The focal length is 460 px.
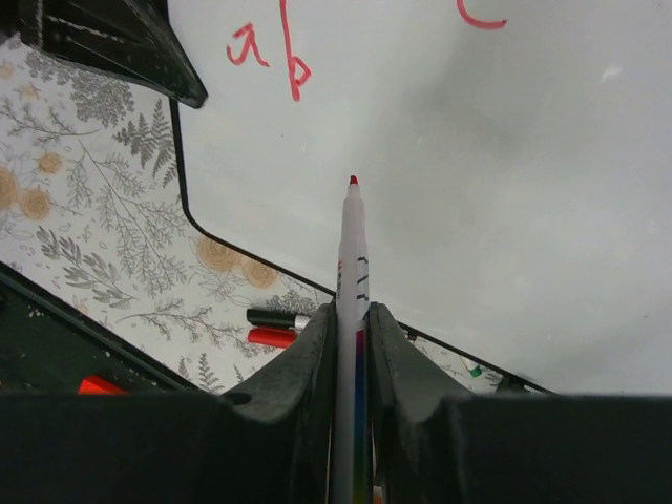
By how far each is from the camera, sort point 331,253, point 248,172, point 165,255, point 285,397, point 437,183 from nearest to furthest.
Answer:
point 285,397 → point 437,183 → point 248,172 → point 331,253 → point 165,255

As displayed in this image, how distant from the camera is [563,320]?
28.1cm

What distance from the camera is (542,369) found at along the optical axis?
325mm

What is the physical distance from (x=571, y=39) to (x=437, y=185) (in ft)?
0.313

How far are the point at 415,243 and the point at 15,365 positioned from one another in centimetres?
37.7

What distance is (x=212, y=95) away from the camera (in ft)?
0.877

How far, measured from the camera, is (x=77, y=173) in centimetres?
40.9

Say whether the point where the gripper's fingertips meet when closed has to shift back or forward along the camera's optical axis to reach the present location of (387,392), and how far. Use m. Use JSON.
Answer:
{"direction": "back", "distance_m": 0.072}

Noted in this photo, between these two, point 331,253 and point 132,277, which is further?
point 132,277

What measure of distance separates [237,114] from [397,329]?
0.199 m

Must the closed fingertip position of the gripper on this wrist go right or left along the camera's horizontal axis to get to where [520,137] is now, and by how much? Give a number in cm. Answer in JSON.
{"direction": "right", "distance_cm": 8.0}

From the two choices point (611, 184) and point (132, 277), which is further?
point (132, 277)

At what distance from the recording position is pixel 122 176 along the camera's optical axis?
1.325 ft

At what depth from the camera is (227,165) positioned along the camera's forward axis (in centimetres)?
30.6

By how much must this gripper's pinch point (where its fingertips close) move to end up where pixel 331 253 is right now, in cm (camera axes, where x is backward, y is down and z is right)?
(-17.9, -1.9, -0.9)

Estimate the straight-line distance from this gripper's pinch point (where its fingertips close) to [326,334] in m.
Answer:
0.038

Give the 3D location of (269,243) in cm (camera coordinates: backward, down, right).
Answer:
(-35.0, -0.7, -5.0)

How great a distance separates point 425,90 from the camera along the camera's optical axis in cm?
21.2

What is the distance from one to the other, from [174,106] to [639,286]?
29.2cm

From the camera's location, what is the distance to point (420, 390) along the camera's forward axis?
0.253 ft

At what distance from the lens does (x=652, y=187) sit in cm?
19.8

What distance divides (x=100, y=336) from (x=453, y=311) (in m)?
0.306

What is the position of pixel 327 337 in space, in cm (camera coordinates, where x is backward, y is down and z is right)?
(-11.0, 2.1, -0.2)

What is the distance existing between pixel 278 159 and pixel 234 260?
0.137 metres

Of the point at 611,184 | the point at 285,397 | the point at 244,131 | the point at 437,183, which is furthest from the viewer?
the point at 244,131

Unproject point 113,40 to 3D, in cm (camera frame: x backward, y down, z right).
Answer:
(-24.1, -11.0, -11.6)

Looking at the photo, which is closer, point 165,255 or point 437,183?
point 437,183
